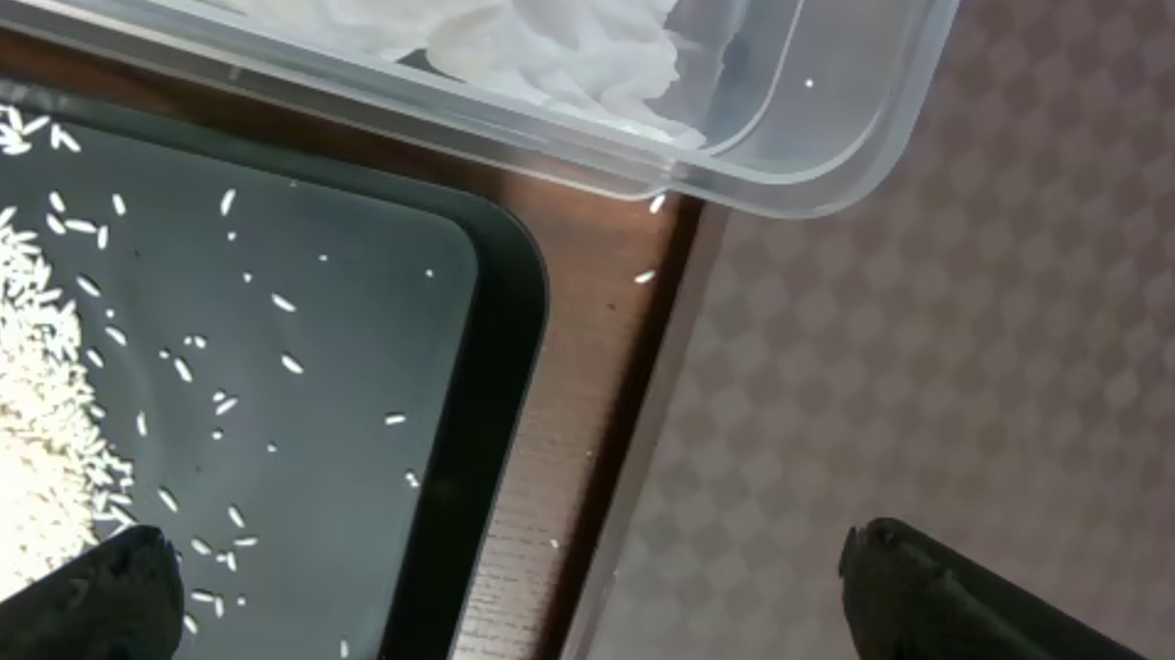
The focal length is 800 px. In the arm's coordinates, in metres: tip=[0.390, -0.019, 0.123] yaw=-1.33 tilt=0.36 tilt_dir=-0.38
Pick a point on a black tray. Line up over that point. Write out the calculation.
Black tray: at (405, 266)
Where the gripper would land: (402, 329)
Error right in the image ~ 0.000 m
Error up in the image ~ 0.017 m
Image right, in the arm's axes = (cos(yaw), sin(yaw)) = (cos(-1.33), sin(-1.33)) = (0.238, -0.971)
Image up, in the arm's axes = (-sin(yaw), cos(yaw)) = (0.971, 0.238)
Move = error right * image right + error up * image up = 0.000 * (0.238, -0.971) + 0.017 * (0.971, 0.238) = (0.017, 0.004) m
New position = tip + move = (0.390, -0.019) + (0.017, 0.004) = (0.407, -0.015) m
Length of the move = sqrt(0.017**2 + 0.004**2) = 0.017 m
Lined up before moving (within 0.02 m)? 0.017 < 0.02, so yes
